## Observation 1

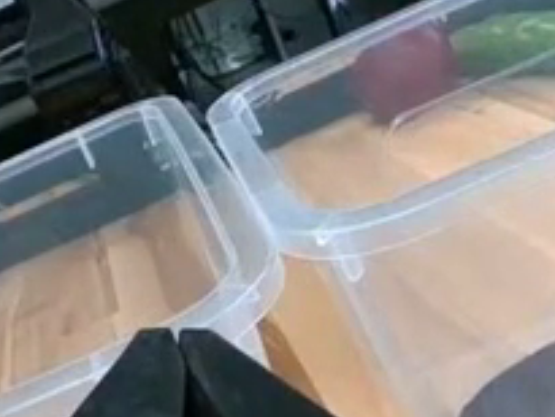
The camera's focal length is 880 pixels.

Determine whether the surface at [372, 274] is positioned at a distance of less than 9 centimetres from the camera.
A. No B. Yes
A
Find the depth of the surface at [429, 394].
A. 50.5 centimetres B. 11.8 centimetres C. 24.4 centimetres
C
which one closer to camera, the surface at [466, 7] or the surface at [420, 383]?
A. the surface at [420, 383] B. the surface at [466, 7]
A
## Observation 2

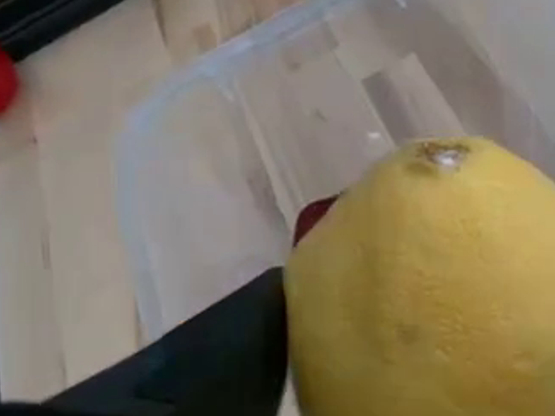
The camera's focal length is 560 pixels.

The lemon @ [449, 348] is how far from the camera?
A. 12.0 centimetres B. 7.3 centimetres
B
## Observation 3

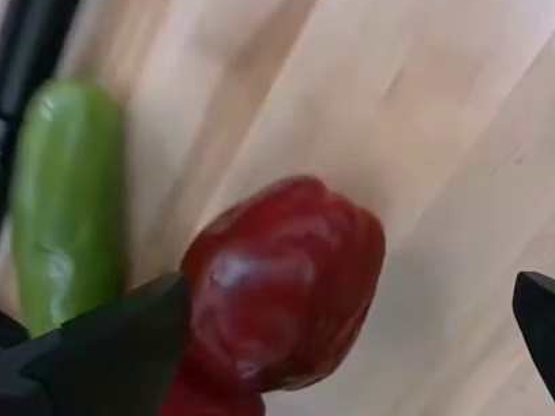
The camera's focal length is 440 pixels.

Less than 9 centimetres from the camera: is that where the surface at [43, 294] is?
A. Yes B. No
B
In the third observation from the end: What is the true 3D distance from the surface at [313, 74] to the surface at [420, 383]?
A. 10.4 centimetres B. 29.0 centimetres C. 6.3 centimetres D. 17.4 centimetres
D
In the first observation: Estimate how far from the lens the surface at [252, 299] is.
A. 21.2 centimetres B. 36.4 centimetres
A
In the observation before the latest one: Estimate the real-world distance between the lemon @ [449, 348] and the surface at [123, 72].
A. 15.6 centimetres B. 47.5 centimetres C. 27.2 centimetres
B
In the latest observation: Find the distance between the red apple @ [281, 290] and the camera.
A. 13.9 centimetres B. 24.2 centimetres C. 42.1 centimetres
A
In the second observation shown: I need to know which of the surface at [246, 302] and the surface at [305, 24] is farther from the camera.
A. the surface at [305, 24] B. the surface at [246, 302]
A
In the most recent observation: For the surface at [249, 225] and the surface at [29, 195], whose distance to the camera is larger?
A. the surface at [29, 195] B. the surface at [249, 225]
A
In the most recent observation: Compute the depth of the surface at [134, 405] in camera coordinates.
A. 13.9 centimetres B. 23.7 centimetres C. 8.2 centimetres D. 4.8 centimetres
C
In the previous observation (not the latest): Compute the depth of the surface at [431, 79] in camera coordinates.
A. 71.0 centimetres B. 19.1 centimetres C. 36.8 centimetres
C
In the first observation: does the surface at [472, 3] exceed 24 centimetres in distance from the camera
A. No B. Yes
B
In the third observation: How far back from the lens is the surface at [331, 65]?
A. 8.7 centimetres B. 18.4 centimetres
B
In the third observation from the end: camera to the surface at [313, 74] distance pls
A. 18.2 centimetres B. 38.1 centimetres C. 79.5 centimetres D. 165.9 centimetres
B
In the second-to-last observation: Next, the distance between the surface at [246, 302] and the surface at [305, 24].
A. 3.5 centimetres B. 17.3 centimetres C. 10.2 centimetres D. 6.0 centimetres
B
